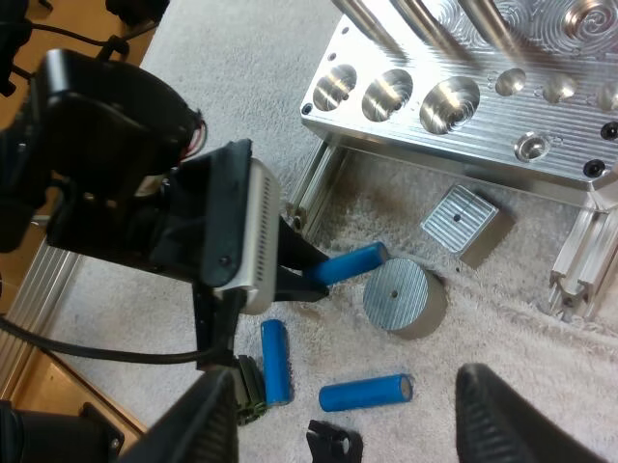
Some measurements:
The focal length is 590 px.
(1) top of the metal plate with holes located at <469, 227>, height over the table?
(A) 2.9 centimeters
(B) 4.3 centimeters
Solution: (A)
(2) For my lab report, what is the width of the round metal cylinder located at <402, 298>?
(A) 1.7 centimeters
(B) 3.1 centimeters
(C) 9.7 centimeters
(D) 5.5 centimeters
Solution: (D)
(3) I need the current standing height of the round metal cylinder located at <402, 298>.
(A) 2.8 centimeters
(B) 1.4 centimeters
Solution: (A)
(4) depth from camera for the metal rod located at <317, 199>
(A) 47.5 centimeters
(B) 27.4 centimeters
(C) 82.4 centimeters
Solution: (A)
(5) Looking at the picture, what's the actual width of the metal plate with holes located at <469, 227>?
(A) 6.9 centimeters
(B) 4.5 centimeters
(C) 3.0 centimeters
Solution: (B)
